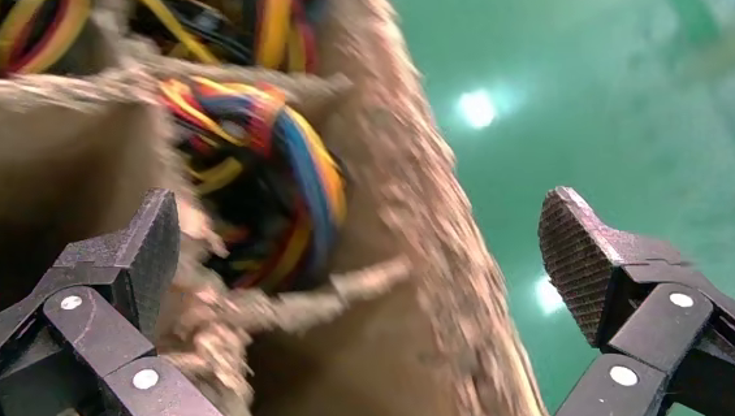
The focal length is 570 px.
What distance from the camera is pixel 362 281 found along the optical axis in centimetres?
21.4

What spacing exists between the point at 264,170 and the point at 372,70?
0.201 feet

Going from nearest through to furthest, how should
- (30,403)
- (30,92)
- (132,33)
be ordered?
1. (30,403)
2. (30,92)
3. (132,33)

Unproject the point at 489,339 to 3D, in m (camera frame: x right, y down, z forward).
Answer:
(0.045, 0.049, 0.221)

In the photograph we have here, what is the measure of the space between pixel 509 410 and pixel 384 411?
0.179 feet

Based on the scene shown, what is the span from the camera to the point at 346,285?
0.687ft

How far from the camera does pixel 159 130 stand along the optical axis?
17.6cm

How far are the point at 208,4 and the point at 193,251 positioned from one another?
107 mm

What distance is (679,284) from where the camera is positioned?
0.359 ft

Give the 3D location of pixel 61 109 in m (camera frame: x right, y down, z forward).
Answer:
(-0.092, -0.029, 0.161)

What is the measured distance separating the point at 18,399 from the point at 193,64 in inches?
5.15

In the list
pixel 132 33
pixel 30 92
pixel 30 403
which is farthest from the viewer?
pixel 132 33

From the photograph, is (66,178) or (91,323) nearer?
(91,323)

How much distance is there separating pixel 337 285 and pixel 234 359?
0.053 meters

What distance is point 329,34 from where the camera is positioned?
239 mm

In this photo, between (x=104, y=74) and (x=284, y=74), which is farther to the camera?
(x=284, y=74)

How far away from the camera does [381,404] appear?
248mm

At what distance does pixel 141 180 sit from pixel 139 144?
1.2cm

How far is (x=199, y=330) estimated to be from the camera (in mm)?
165

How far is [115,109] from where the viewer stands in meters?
0.173

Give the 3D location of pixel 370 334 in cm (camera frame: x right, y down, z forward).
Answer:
(0.0, 5.4, 24.7)

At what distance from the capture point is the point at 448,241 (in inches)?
8.84

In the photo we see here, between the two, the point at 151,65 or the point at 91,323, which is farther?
the point at 151,65
